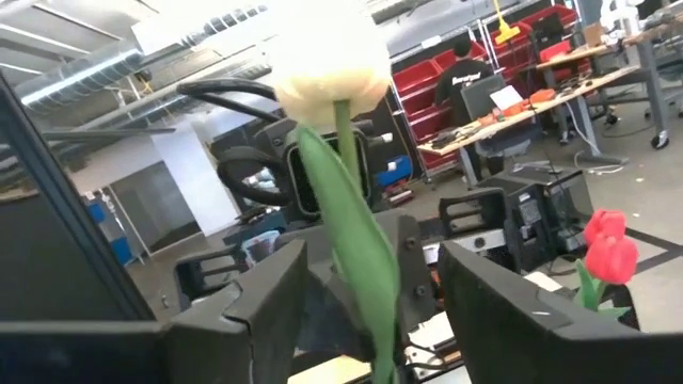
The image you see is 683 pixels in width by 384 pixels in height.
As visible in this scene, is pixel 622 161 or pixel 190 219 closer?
pixel 622 161

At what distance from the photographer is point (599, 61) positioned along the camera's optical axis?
126.55 inches

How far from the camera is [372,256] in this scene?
100 millimetres

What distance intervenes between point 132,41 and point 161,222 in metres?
2.395

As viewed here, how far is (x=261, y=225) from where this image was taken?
266.1 cm

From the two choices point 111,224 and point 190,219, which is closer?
point 111,224

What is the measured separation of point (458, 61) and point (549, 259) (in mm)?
2607

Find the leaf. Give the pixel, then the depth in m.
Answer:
(352, 245), 0.100 m

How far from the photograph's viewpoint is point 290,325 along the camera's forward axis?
82 millimetres

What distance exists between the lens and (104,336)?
35 mm

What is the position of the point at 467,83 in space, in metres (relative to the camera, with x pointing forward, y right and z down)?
(3.622, 1.316, -1.161)

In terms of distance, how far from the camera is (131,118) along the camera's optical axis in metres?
4.418

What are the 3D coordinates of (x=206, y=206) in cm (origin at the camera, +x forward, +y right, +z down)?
(496.0, -196.2, 17.8)

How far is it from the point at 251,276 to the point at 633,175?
11.542 feet

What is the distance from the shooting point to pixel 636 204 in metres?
2.346

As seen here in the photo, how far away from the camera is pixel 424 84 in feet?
13.791

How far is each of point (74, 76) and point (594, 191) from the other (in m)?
4.961

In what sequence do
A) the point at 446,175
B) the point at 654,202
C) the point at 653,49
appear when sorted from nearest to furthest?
1. the point at 654,202
2. the point at 653,49
3. the point at 446,175
